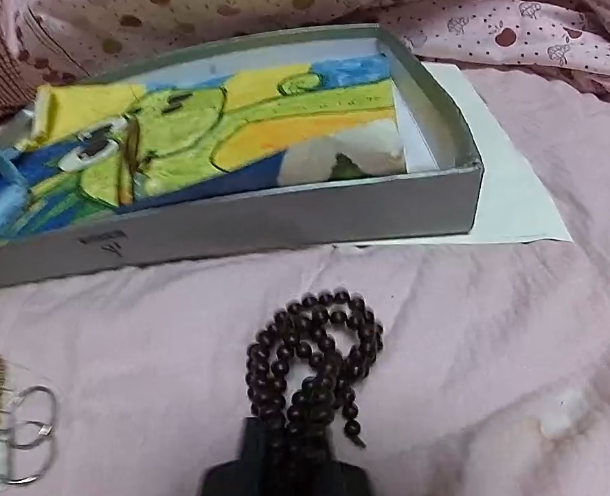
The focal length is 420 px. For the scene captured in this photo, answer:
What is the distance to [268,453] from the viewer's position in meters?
0.097

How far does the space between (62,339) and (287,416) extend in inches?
4.30

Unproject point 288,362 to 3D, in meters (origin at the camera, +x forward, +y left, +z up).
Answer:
(0.141, 0.006, -0.039)

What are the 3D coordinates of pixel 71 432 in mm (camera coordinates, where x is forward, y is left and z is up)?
(127, 86, -65)

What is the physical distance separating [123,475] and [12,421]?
0.063 meters

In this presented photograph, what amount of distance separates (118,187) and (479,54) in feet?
1.050

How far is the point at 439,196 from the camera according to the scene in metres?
0.167

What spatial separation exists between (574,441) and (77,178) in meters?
0.320

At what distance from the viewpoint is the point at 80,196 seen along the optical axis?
0.823ft

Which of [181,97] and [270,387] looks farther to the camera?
[181,97]

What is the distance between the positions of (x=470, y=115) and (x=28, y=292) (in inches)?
11.64

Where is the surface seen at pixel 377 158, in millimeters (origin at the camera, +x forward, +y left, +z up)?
(151, -26, 33)

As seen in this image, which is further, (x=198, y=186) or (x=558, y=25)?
(x=558, y=25)

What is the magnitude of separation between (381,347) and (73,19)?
0.409 meters

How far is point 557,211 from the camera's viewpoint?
186mm

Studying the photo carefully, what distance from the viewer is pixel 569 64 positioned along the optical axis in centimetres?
29.2

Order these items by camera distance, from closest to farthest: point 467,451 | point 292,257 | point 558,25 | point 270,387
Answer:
point 467,451, point 270,387, point 292,257, point 558,25

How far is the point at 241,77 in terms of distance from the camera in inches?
13.74

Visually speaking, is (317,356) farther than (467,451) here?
Yes

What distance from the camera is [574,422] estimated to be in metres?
0.107

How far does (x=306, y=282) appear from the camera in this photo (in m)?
0.168

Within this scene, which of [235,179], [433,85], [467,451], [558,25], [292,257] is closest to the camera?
[467,451]

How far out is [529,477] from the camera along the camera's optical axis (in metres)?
0.097
